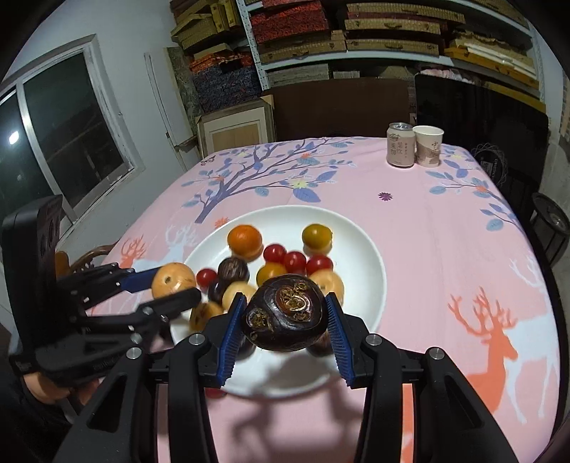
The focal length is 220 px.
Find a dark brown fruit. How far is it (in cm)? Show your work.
Pixel: (283, 313)
Opposite edges: (244, 313), (327, 313)
Size in the image = 327 - 244 = 83 px
True size ≈ 4.3 cm
Depth = focal length * true size / size in the image = 220 * 4.3 / 83 = 11.4 cm
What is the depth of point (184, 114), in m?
1.361
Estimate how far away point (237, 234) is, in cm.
28.6
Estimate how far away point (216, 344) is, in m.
0.079
